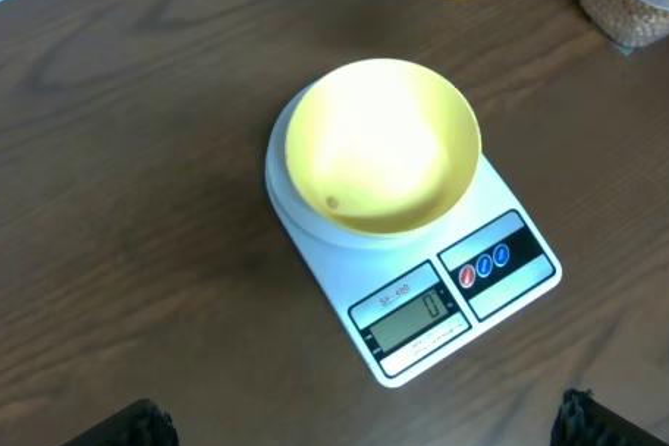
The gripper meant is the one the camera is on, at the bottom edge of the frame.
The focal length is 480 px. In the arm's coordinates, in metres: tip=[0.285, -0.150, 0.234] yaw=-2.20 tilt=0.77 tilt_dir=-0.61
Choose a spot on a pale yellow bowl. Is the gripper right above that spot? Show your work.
Pale yellow bowl: pixel (382, 134)
Where the gripper would land: (367, 420)
Gap right in the image: about 0.009 m
Gap up in the image: about 0.188 m
Image right, in the arm's axes = (cos(yaw), sin(yaw)) = (cos(-2.20), sin(-2.20)) = (-0.589, -0.808)
Image up, in the arm's axes = (-sin(yaw), cos(yaw)) = (0.808, -0.589)
Move = gap right * image right + gap up * image up = 0.009 * (-0.589, -0.808) + 0.188 * (0.808, -0.589) = (0.147, -0.118) m
New position = tip + move = (0.285, -0.150) + (0.147, -0.118) = (0.432, -0.268) m
Length of the move = sqrt(0.147^2 + (-0.118)^2) = 0.189 m
Lined up (within 0.02 m)? 0.189 >= 0.02, so no
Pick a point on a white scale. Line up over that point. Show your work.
White scale: pixel (421, 288)
Where the gripper would land: (367, 420)
Gap right in the image: about 0.037 m
Gap up in the image: about 0.087 m
Image right, in the arm's axes = (cos(yaw), sin(yaw)) = (cos(-2.20), sin(-2.20)) = (-0.589, -0.808)
Image up, in the arm's axes = (-sin(yaw), cos(yaw)) = (0.808, -0.589)
Move = gap right * image right + gap up * image up = 0.037 * (-0.589, -0.808) + 0.087 * (0.808, -0.589) = (0.049, -0.081) m
New position = tip + move = (0.285, -0.150) + (0.049, -0.081) = (0.334, -0.231) m
Length of the move = sqrt(0.049^2 + (-0.081)^2) = 0.095 m
Already lined up (within 0.02 m)? 0.095 >= 0.02, so no
